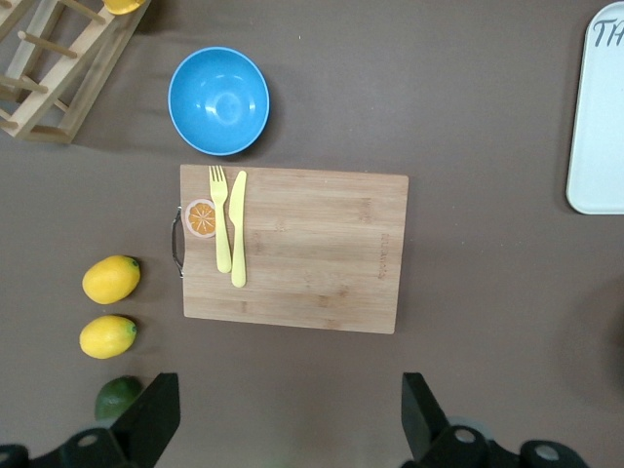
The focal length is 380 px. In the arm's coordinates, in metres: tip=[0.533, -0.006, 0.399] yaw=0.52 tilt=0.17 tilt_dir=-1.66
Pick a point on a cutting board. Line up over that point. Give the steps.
Cutting board: pixel (324, 229)
Going straight down, the gripper lands at: (334, 219)
Error right in the image ≈ -0.016 m
Error up in the image ≈ -0.015 m
Image right, in the arm's axes = (cos(yaw), sin(yaw)) = (cos(0.52), sin(0.52)) = (0.868, 0.497)
Image up, in the arm's axes = (-sin(yaw), cos(yaw)) = (-0.497, 0.868)
Move = error right × image right + error up × image up = -0.016 × (0.868, 0.497) + (-0.015) × (-0.497, 0.868) = (-0.006, -0.021) m
Target = tip + move = (0.533, -0.006) + (-0.006, -0.021) = (0.527, -0.027) m
Length of the move = √((-0.006)² + (-0.021)²) = 0.022 m
Lined up before moving (within 0.02 m)? 0.022 ≥ 0.02, so no
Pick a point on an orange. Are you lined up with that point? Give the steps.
Orange: pixel (200, 210)
Going straight down, the gripper lands at: (334, 219)
Error right in the image ≈ -0.198 m
Error up in the image ≈ 0.015 m
Image right, in the arm's axes = (cos(yaw), sin(yaw)) = (cos(0.52), sin(0.52)) = (0.868, 0.497)
Image up, in the arm's axes = (-sin(yaw), cos(yaw)) = (-0.497, 0.868)
Move = error right × image right + error up × image up = -0.198 × (0.868, 0.497) + 0.015 × (-0.497, 0.868) = (-0.179, -0.085) m
Target = tip + move = (0.533, -0.006) + (-0.179, -0.085) = (0.354, -0.091) m
Length of the move = √((-0.179)² + (-0.085)²) = 0.198 m
Lined up (within 0.02 m)? 0.198 ≥ 0.02, so no
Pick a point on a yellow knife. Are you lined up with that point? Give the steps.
Yellow knife: pixel (237, 197)
Going straight down, the gripper lands at: (334, 219)
Error right in the image ≈ -0.140 m
Error up in the image ≈ 0.033 m
Image right, in the arm's axes = (cos(yaw), sin(yaw)) = (cos(0.52), sin(0.52)) = (0.868, 0.497)
Image up, in the arm's axes = (-sin(yaw), cos(yaw)) = (-0.497, 0.868)
Move = error right × image right + error up × image up = -0.140 × (0.868, 0.497) + 0.033 × (-0.497, 0.868) = (-0.138, -0.041) m
Target = tip + move = (0.533, -0.006) + (-0.138, -0.041) = (0.395, -0.047) m
Length of the move = √((-0.138)² + (-0.041)²) = 0.144 m
Lined up (within 0.02 m)? 0.144 ≥ 0.02, so no
